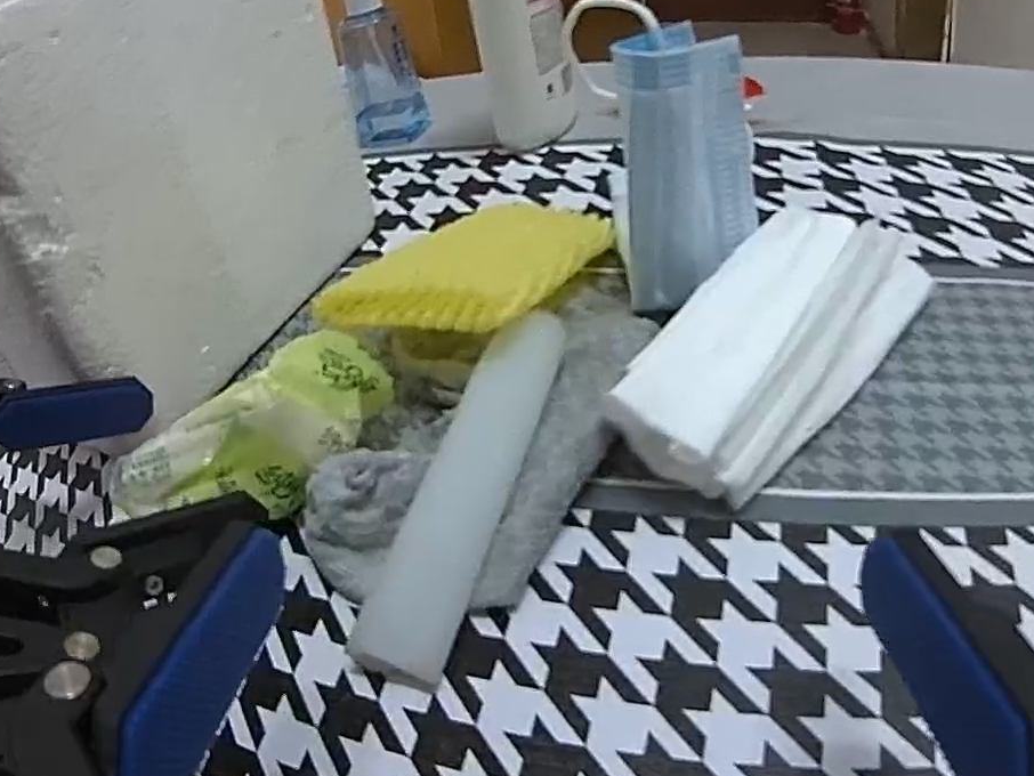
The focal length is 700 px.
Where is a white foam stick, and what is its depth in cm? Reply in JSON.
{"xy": [408, 625], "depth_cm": 14.4}
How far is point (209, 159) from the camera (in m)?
0.22
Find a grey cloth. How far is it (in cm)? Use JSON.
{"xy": [363, 491], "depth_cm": 16.8}
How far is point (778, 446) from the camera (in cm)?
17.3
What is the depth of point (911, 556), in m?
0.09
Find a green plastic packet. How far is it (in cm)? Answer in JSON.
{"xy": [274, 425], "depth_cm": 17.2}
